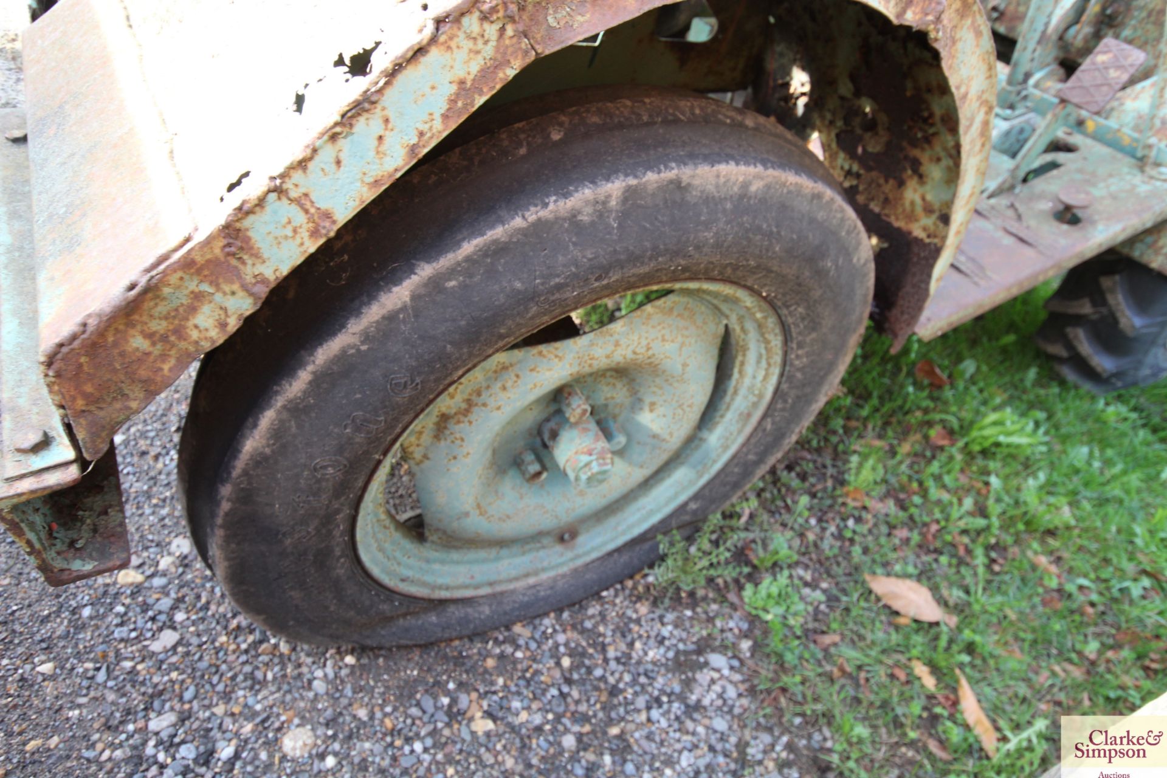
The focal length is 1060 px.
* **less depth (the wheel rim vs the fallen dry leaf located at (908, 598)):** The wheel rim.
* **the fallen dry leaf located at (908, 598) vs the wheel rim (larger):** The wheel rim.
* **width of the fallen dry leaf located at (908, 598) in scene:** 3 centimeters.
